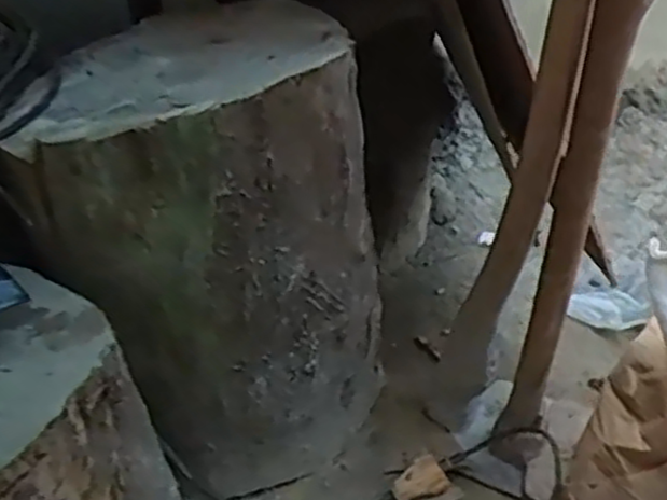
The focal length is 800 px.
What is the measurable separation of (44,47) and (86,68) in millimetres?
49

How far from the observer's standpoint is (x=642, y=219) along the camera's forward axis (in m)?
1.377

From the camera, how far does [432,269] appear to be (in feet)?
4.447

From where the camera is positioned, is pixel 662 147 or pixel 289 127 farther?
pixel 662 147

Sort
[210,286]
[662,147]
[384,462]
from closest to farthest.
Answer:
[210,286], [384,462], [662,147]

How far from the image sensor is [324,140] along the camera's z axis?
30.82 inches

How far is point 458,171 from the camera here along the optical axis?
1575 mm

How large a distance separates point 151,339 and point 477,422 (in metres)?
0.464

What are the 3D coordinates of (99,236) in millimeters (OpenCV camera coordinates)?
(-221, -13, 756)

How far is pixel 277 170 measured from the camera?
2.515 ft

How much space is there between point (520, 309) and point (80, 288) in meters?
0.659

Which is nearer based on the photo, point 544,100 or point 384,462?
point 544,100

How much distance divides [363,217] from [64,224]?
32.1cm

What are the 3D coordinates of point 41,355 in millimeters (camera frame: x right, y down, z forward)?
(-246, 88, 670)

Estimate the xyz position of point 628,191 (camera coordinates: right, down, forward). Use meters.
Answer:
(0.522, -0.104, 1.432)

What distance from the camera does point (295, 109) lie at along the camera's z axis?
2.458 feet

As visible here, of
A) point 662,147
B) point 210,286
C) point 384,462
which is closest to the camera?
point 210,286

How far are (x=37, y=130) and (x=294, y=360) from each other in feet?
1.202

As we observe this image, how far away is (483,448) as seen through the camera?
971 millimetres

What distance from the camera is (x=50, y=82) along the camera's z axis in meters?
0.870

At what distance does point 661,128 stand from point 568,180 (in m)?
0.852

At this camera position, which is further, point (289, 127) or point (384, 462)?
point (384, 462)

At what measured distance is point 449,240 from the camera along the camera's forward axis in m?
1.444
